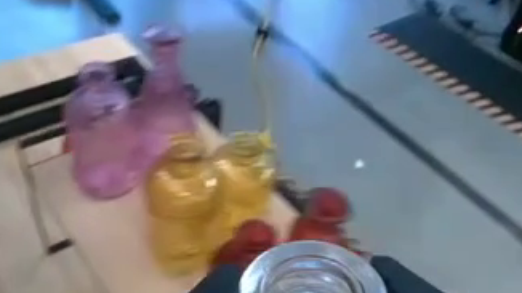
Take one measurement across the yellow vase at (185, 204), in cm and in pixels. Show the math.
Physical size ~ 5.4 cm
Edges: (148, 204), (216, 204)
Apparent size = 216 - 148 = 68 px
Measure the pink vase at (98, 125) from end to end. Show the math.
Physical size ~ 12.3 cm
Edges: (85, 68), (116, 195)
Apparent size = sqrt((116 - 85)**2 + (195 - 68)**2) = 131 px
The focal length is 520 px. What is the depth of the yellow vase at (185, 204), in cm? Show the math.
Distance = focal length * physical size / apparent size = 520 * 5.4 / 68 = 41.3 cm
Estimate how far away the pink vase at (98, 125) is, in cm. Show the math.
Distance = focal length * physical size / apparent size = 520 * 12.3 / 131 = 48.8 cm
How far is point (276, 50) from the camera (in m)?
2.562
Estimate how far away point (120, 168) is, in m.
0.495
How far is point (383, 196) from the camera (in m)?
1.960
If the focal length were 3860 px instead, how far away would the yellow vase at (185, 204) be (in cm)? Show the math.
Distance = focal length * physical size / apparent size = 3860 * 5.4 / 68 = 306.5 cm
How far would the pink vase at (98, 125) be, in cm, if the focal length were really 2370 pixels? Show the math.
Distance = focal length * physical size / apparent size = 2370 * 12.3 / 131 = 222.5 cm
